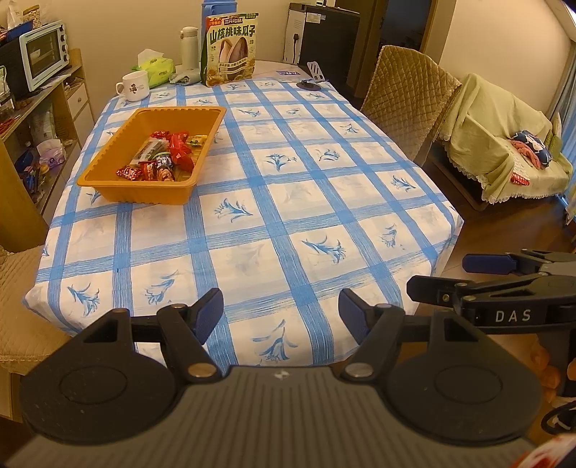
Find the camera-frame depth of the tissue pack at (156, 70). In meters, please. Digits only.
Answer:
0.73
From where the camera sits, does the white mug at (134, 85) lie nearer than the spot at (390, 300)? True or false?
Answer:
false
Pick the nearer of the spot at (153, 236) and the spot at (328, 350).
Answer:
spot at (328, 350)
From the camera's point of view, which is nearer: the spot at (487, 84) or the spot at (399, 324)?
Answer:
spot at (399, 324)
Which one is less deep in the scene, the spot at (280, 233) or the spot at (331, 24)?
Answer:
spot at (280, 233)
